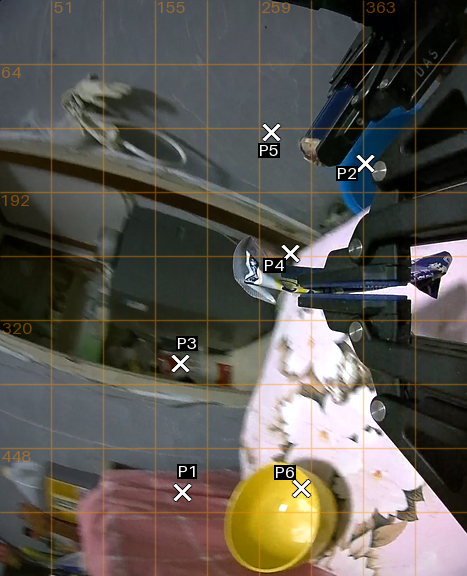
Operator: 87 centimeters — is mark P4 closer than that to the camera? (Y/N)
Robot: N
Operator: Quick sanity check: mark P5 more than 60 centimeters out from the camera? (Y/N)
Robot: Y
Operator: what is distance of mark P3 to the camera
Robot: 151.4 centimeters
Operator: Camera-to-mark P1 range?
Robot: 35.5 centimeters
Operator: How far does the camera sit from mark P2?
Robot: 46.8 centimeters
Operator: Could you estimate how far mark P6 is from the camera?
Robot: 22.9 centimeters
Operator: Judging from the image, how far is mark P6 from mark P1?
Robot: 26.3 centimeters
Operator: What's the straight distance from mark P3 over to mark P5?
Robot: 134.5 centimeters
